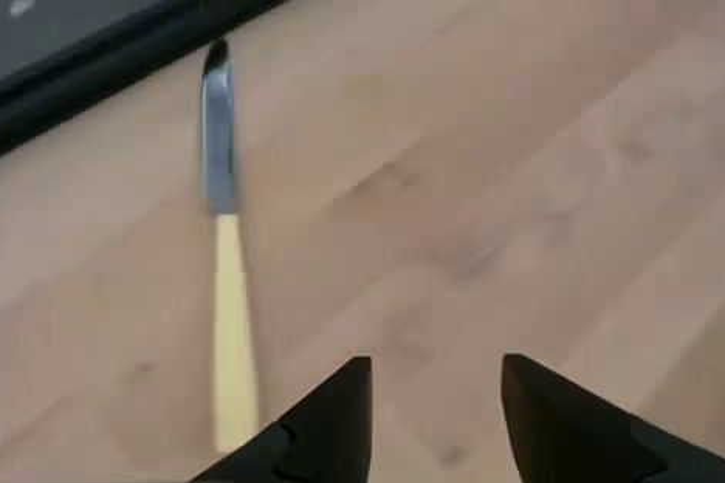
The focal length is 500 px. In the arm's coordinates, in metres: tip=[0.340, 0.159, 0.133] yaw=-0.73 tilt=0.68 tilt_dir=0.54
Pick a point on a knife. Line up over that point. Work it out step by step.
Knife: pixel (222, 232)
Going straight down, the gripper lands at: (343, 407)
Gap right in the image ≈ -0.063 m
Gap up in the image ≈ 0.083 m
Image right, in the arm's axes = (cos(yaw), sin(yaw)) = (cos(-0.73), sin(-0.73)) = (0.745, -0.667)
Image up, in the arm's axes = (-sin(yaw), cos(yaw)) = (0.667, 0.745)
Move = gap right * image right + gap up * image up = -0.063 * (0.745, -0.667) + 0.083 * (0.667, 0.745) = (0.008, 0.104) m
New position = tip + move = (0.340, 0.159) + (0.008, 0.104) = (0.348, 0.263) m
Length of the move = sqrt(0.008^2 + 0.104^2) = 0.104 m
Lined up before moving (within 0.02 m)? 0.104 >= 0.02, so no
